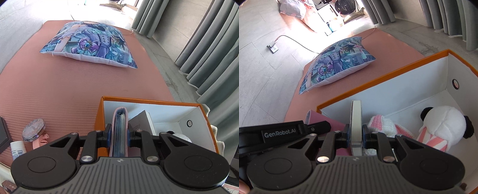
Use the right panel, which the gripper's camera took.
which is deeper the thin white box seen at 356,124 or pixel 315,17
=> Pixel 315,17
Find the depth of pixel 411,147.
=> 7.2 cm
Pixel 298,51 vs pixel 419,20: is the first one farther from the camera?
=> Yes
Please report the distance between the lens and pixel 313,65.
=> 46.2 cm
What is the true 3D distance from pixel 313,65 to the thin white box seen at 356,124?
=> 42.8 cm
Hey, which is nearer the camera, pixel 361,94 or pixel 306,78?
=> Pixel 361,94
